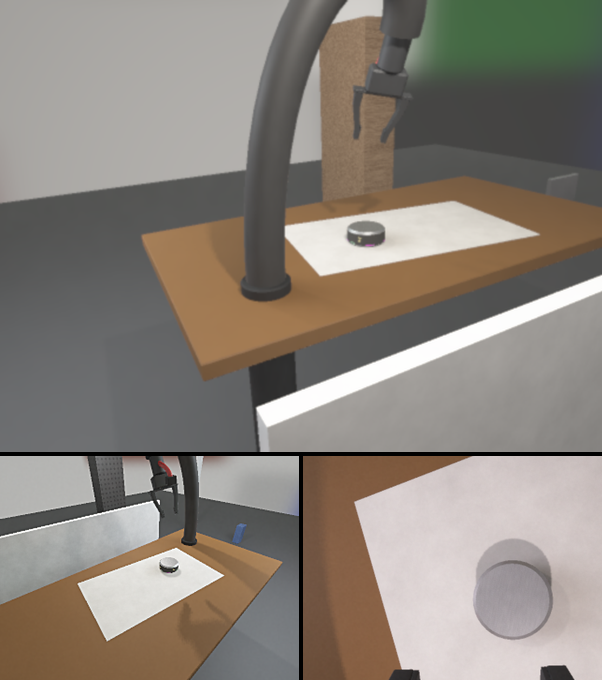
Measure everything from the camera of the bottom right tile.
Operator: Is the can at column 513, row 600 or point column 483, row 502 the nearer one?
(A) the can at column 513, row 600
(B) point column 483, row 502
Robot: (A) the can at column 513, row 600
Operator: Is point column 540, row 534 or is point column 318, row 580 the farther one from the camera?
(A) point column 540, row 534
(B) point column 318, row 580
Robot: (B) point column 318, row 580
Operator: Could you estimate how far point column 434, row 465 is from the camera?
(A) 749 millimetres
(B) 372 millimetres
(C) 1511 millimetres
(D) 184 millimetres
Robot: (B) 372 millimetres
